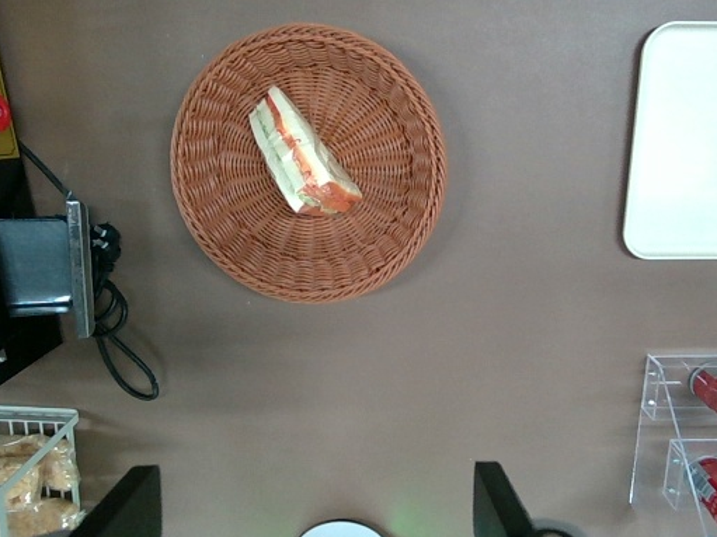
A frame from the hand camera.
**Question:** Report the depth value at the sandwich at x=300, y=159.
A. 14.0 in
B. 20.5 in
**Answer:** B.

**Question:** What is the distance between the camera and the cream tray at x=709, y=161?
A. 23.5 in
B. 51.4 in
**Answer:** A.

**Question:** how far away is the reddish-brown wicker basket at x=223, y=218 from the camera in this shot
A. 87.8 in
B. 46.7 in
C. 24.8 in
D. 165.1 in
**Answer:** C.

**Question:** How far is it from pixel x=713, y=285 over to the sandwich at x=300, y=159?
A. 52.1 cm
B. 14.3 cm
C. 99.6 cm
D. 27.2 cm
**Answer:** A.

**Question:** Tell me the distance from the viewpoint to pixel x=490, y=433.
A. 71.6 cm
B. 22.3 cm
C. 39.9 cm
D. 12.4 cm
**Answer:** A.

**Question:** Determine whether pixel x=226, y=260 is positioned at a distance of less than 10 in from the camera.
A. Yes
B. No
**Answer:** B.

